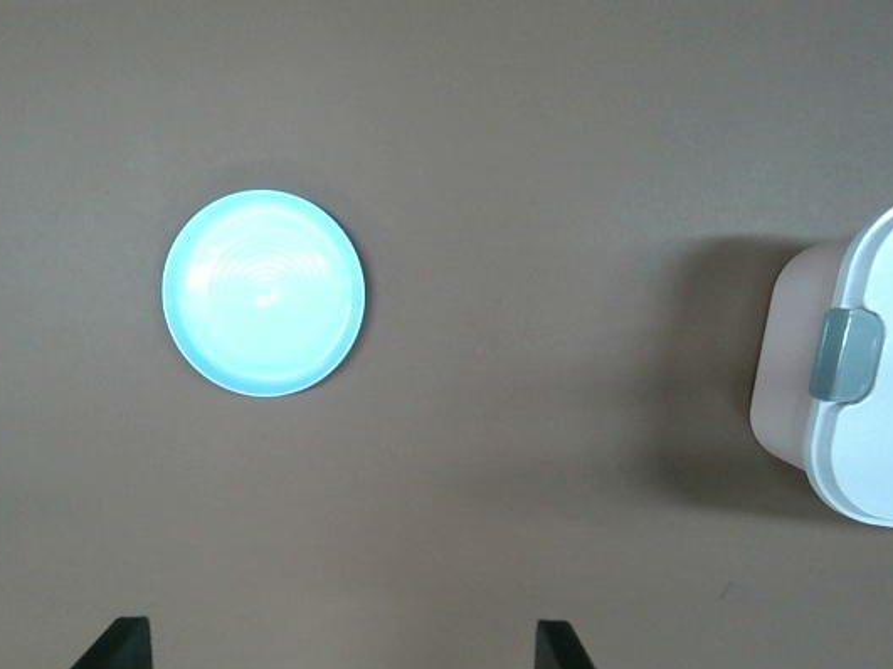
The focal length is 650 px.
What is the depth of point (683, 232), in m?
0.59
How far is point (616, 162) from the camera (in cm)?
58.2
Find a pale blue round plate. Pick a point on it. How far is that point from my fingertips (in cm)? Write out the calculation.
Where the fingertips would meet: pixel (342, 657), depth ≈ 16.4 cm
Pale blue round plate: pixel (264, 273), depth ≈ 59.7 cm
Forward = object depth − fingertip depth = 59.7 − 16.4 = 43.3 cm
Right of the fingertips ≈ -9.9 cm
Down from the fingertips ≈ -18.8 cm
Straight-line distance = √(forward² + right² + down²) = √(43.3² + (-9.9)² + (-18.8)²) = 48.2 cm
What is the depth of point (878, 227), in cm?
44.3
